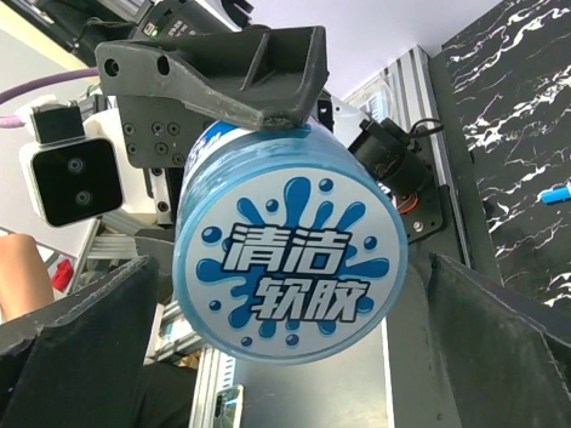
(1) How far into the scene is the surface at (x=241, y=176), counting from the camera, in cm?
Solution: about 11.6 cm
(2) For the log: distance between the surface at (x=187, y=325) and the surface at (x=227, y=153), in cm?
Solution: about 94.5 cm
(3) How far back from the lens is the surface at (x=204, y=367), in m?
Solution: about 0.921 m
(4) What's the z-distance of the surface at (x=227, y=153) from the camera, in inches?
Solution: about 5.3 in
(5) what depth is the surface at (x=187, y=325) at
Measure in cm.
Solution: about 102.5 cm
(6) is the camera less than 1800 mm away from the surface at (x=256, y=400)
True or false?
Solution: true
